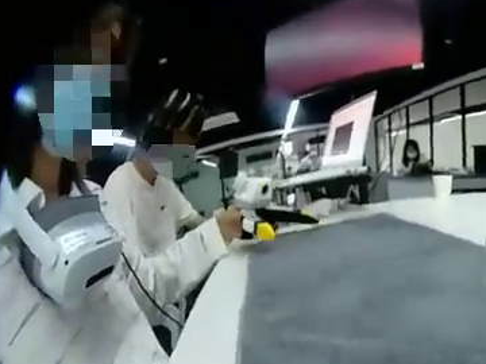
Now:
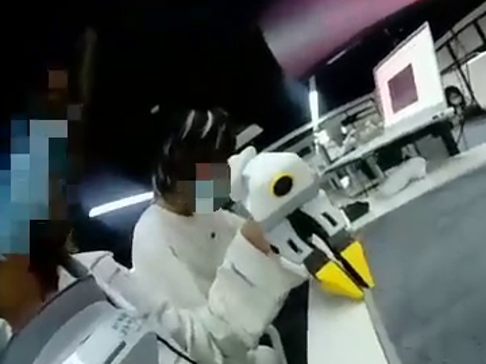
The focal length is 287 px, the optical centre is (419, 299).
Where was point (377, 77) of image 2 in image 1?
[332, 120]
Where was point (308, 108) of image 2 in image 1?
[285, 116]
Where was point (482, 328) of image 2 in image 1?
[273, 290]
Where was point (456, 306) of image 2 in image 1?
[271, 282]
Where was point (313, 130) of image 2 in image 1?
[282, 137]
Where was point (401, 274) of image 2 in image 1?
[261, 266]
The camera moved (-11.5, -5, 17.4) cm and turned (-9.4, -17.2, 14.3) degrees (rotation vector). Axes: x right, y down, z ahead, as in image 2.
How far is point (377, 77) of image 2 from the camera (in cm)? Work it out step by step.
In image 1: (332, 120)
Lens distortion: too large to triangulate
Depth ≈ 70.7 cm
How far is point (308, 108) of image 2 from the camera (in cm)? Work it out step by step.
In image 1: (285, 116)
Lens distortion: too large to triangulate
Depth ≈ 461.7 cm
